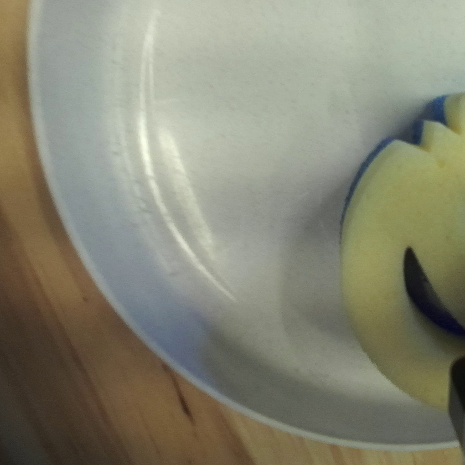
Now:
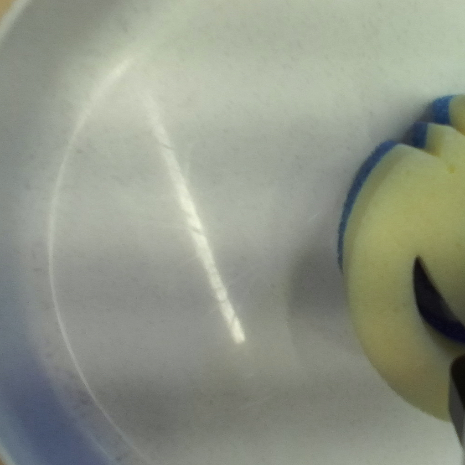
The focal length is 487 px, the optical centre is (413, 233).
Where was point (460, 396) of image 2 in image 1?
on the gripper
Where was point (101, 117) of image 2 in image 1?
out of view
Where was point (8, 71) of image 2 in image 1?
out of view
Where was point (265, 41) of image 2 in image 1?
out of view
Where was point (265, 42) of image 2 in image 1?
out of view
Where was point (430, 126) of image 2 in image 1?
moved
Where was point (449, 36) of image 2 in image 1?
out of view
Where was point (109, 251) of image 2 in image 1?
[184, 50]
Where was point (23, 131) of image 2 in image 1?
out of view
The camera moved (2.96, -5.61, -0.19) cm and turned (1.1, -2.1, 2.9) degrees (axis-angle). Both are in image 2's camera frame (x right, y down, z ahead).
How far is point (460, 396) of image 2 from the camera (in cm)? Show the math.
In image 1: it moves with the camera, so can't triangulate
Estimated depth ~ 9.5 cm
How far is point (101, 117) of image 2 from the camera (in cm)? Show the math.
In image 1: out of view, so can't triangulate
Estimated depth ~ 14.7 cm
